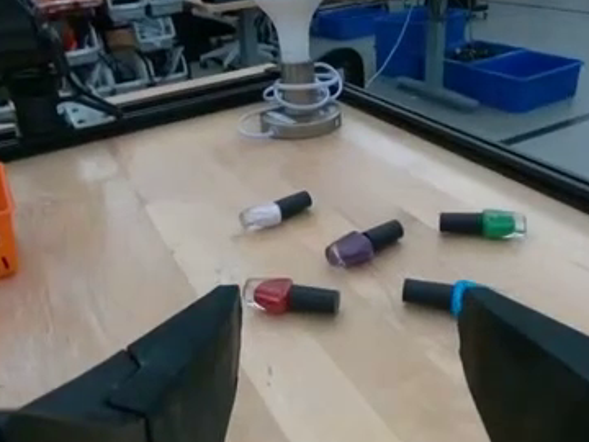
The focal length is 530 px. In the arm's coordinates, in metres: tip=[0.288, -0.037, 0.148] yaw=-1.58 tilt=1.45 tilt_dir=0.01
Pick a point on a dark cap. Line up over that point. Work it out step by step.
Dark cap: pixel (310, 300)
Where the gripper would land: below the image
Error right in the image ≈ -0.018 m
Error up in the image ≈ 0.183 m
Image right, in the arm's axes = (cos(yaw), sin(yaw)) = (cos(-1.58), sin(-1.58)) = (-0.009, -1.000)
Image up, in the arm's axes = (-sin(yaw), cos(yaw)) = (1.000, -0.009)
Move = error right × image right + error up × image up = -0.018 × (-0.009, -1.000) + 0.183 × (1.000, -0.009) = (0.183, 0.016) m
New position = tip + move = (0.288, -0.037) + (0.183, 0.016) = (0.471, -0.021) m
Distance to move = √(0.183² + 0.016²) = 0.184 m
Lined up before moving (within 0.02 m)? 0.184 ≥ 0.02, so no
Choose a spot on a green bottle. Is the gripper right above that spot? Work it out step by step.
Green bottle: pixel (494, 225)
Where the gripper would land: below the image
Error right in the image ≈ 0.121 m
Error up in the image ≈ 0.254 m
Image right, in the arm's axes = (cos(yaw), sin(yaw)) = (cos(-1.58), sin(-1.58)) = (-0.009, -1.000)
Image up, in the arm's axes = (-sin(yaw), cos(yaw)) = (1.000, -0.009)
Move = error right × image right + error up × image up = 0.121 × (-0.009, -1.000) + 0.254 × (1.000, -0.009) = (0.253, -0.123) m
New position = tip + move = (0.288, -0.037) + (0.253, -0.123) = (0.541, -0.160) m
Distance to move = √(0.253² + (-0.123)²) = 0.281 m
Lined up (within 0.02 m)? 0.281 ≥ 0.02, so no
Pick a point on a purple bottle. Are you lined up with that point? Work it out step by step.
Purple bottle: pixel (352, 251)
Where the gripper would land: below the image
Error right in the image ≈ 0.014 m
Error up in the image ≈ 0.233 m
Image right, in the arm's axes = (cos(yaw), sin(yaw)) = (cos(-1.58), sin(-1.58)) = (-0.009, -1.000)
Image up, in the arm's axes = (-sin(yaw), cos(yaw)) = (1.000, -0.009)
Move = error right × image right + error up × image up = 0.014 × (-0.009, -1.000) + 0.233 × (1.000, -0.009) = (0.233, -0.016) m
New position = tip + move = (0.288, -0.037) + (0.233, -0.016) = (0.521, -0.053) m
Distance to move = √(0.233² + (-0.016)²) = 0.234 m
Lined up (within 0.02 m)? 0.234 ≥ 0.02, so no
